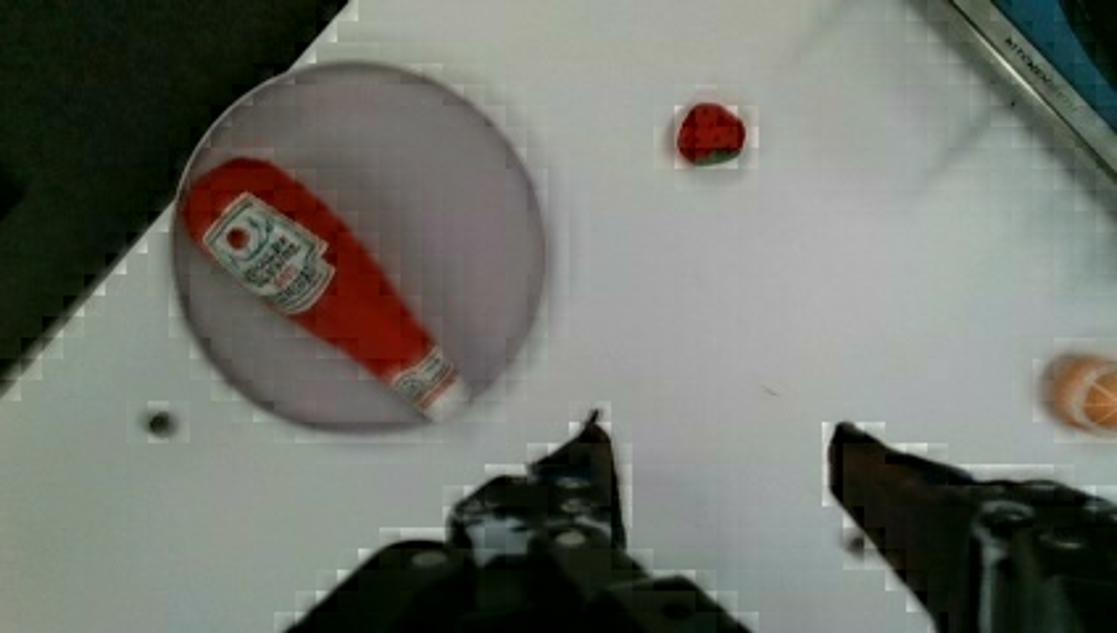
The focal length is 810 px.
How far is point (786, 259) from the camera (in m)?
0.561
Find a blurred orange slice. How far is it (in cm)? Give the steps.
Location: (1084, 391)
Endpoints: (1077, 352), (1077, 428)
Apparent size = 428 - 352 = 76 px
Real size ≈ 5.3 cm
Distance from the camera = focal length · real size / apparent size = 810 · 5.3 / 76 = 56.5 cm
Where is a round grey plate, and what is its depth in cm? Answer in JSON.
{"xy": [488, 199], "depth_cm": 53.3}
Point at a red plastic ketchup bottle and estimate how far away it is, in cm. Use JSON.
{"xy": [317, 283], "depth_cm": 48.7}
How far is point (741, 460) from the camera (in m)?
0.558
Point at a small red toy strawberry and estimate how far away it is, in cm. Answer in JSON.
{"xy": [709, 133], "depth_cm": 55.2}
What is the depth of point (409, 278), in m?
0.530
